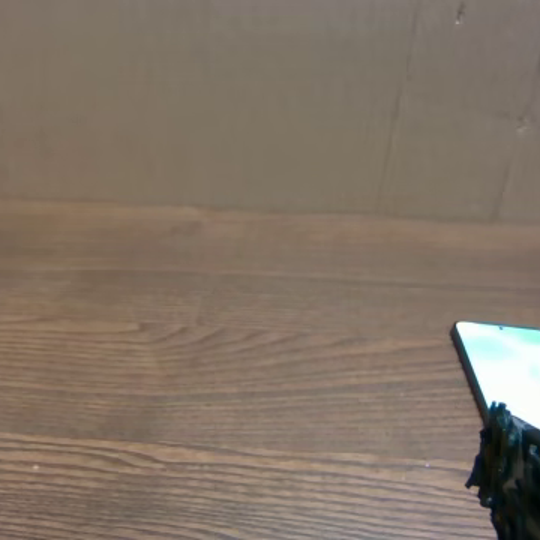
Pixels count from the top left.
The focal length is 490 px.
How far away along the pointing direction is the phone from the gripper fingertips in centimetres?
about 21.6 centimeters

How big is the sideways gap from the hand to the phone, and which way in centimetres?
right: 22.3 centimeters

